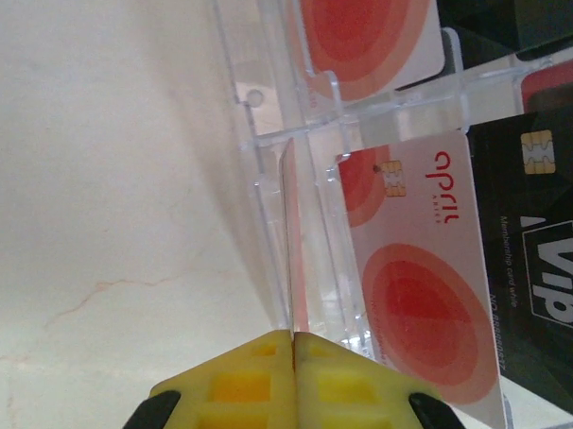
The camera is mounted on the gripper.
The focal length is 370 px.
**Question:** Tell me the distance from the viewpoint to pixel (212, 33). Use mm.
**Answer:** ~149 mm

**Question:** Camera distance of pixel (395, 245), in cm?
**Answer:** ~12.1 cm

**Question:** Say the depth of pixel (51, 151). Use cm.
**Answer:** ~14.7 cm

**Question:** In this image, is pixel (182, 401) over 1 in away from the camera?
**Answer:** yes

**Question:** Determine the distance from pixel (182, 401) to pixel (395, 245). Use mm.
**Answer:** ~82 mm

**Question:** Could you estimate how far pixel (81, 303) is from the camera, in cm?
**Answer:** ~15.5 cm

